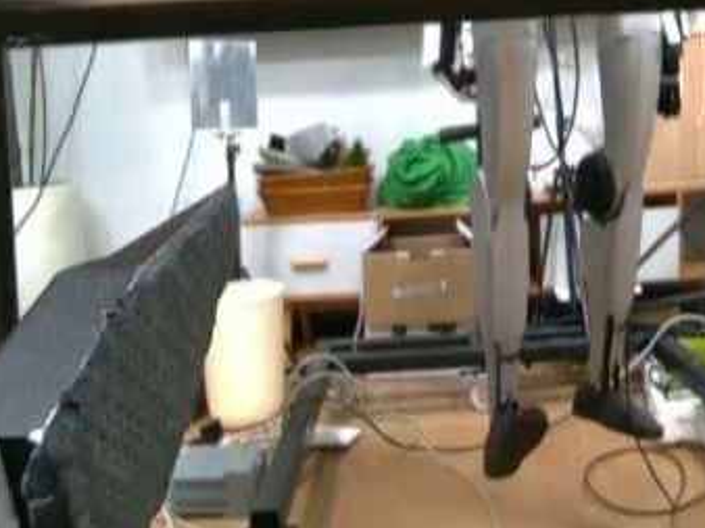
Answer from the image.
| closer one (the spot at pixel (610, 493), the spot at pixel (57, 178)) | the spot at pixel (610, 493) |
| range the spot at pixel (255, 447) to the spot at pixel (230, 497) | 0.1 m |
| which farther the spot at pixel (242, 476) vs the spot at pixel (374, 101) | the spot at pixel (374, 101) |
